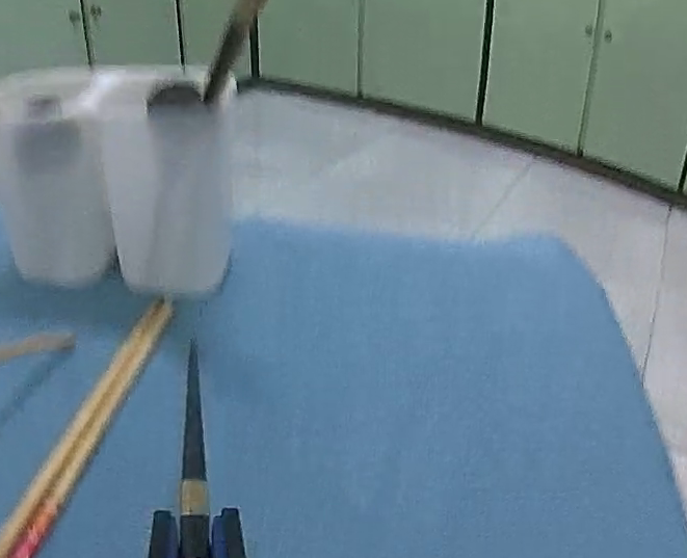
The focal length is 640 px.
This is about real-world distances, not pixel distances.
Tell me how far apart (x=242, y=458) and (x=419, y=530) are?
0.278 ft

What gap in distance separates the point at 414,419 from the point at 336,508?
6.8cm

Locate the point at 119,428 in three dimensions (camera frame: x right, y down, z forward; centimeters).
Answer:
(-10.4, 7.0, 27.9)

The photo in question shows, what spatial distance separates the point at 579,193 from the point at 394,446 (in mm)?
1790

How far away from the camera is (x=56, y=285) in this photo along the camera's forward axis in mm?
376

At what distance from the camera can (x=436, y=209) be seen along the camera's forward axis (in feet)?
5.52

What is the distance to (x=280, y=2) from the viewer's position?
2.31 meters

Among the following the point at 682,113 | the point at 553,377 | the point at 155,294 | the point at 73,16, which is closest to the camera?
the point at 553,377

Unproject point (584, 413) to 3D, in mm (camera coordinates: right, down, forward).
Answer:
(132, 66, 320)

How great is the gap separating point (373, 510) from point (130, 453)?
0.11m

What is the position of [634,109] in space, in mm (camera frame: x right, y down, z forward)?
(957, -555, 1860)

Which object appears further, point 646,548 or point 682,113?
point 682,113

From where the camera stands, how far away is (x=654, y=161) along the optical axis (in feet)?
6.24

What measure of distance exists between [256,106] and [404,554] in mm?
2258

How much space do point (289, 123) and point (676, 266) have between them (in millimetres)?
1334

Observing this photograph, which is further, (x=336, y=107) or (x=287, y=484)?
(x=336, y=107)

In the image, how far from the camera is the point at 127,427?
0.28 m

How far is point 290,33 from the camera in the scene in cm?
236.4

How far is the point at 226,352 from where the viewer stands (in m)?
0.34

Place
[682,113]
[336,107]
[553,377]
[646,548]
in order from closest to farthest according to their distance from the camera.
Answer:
[646,548], [553,377], [682,113], [336,107]

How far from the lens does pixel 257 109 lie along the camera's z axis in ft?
7.59

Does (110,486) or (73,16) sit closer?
(110,486)

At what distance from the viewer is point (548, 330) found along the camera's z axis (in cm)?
38.0
